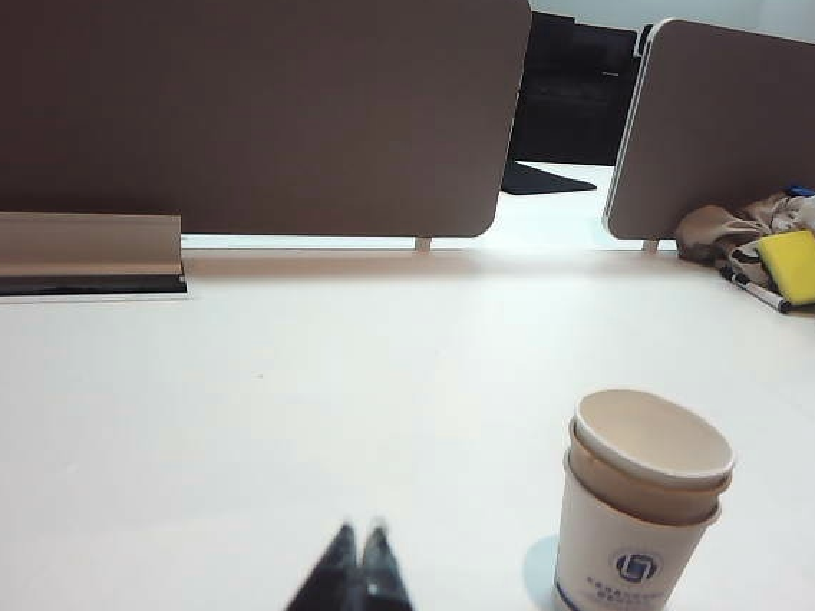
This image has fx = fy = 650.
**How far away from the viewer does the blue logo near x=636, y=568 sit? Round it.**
12 inches

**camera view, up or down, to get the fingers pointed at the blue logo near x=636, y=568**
down

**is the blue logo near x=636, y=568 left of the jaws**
nope

